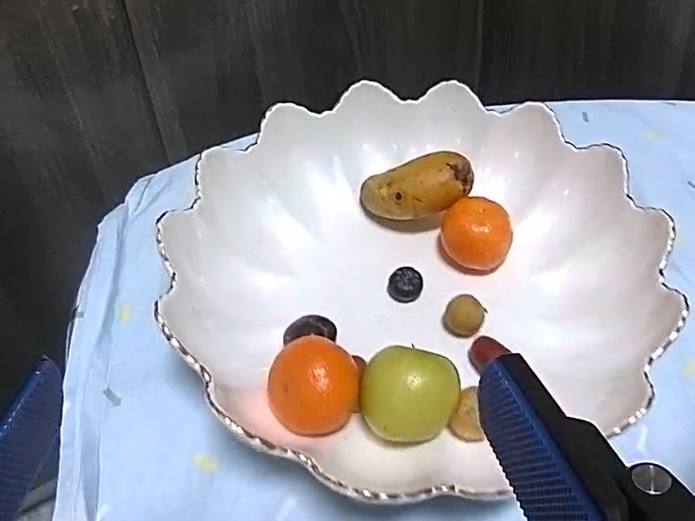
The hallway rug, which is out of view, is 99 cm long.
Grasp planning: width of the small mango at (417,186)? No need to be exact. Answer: About 0.04 meters.
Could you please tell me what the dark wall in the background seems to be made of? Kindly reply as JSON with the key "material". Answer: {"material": "wood"}
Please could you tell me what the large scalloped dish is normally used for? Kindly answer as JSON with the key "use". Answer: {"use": "holding or serving food"}
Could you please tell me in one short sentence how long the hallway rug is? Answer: The hallway rug is 99 cm long.
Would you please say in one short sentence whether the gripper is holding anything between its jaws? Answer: The gripper doesn't appear to be holding anything between its jaws.
